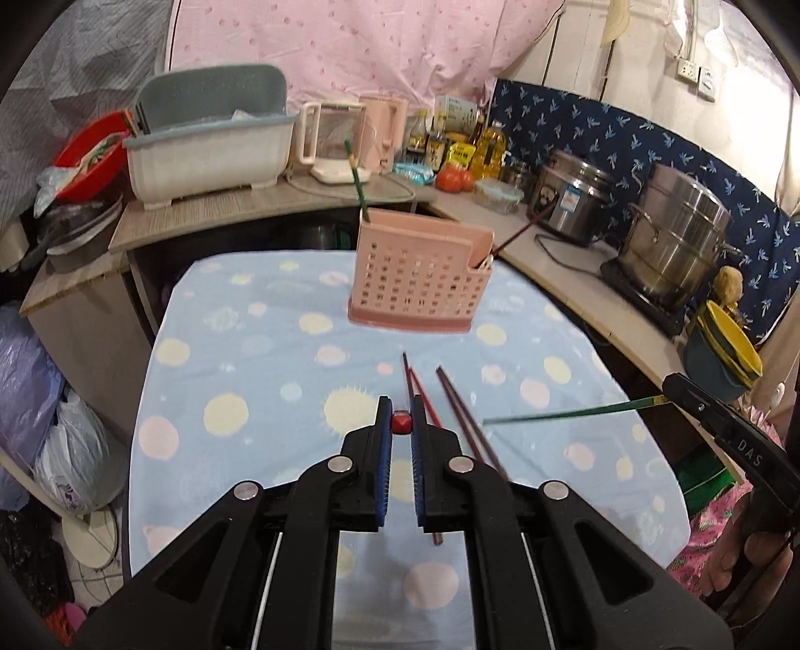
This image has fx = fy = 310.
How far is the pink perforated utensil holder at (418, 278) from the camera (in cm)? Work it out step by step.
Actual span ≈ 18.3 cm
Edge pixels: (355, 264), (487, 282)
Apparent span = sqrt((487 - 355)^2 + (282 - 264)^2) = 133 px
Distance = focal length * actual span / apparent span = 310 * 18.3 / 133 = 42.7 cm
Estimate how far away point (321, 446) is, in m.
0.28
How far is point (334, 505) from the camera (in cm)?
6.4
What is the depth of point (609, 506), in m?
0.26
